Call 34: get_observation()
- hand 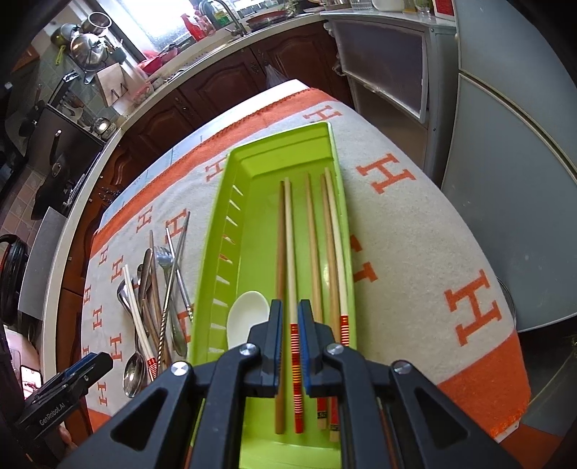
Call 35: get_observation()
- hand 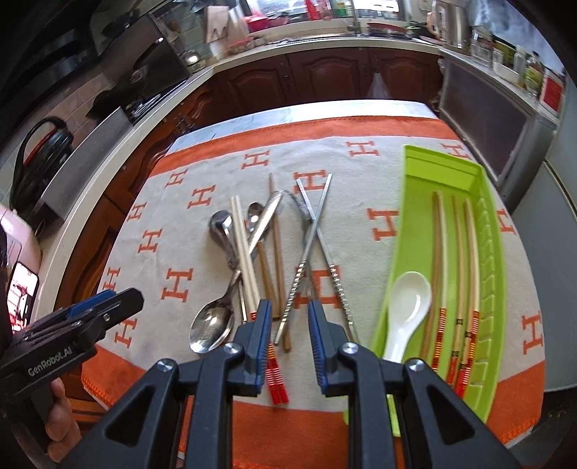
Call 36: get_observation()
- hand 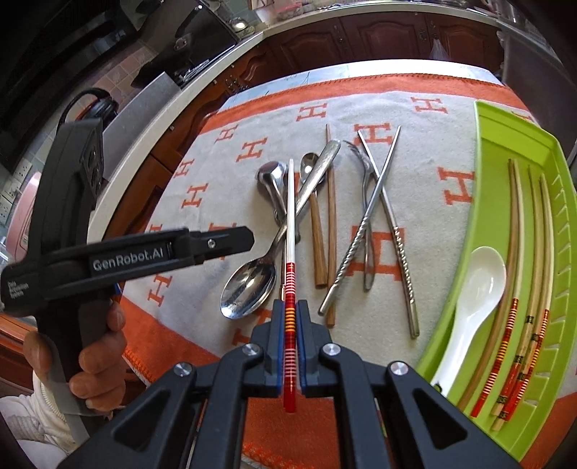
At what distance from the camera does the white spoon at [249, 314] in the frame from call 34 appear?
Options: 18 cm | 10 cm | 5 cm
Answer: 18 cm
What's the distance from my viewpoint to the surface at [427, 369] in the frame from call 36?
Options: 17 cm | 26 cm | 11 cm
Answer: 11 cm
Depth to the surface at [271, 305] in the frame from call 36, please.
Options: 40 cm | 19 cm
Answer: 19 cm
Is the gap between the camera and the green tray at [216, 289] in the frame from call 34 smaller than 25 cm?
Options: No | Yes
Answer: Yes
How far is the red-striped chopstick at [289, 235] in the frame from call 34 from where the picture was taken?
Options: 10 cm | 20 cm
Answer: 20 cm
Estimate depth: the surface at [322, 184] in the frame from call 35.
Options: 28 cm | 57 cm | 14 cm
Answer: 28 cm
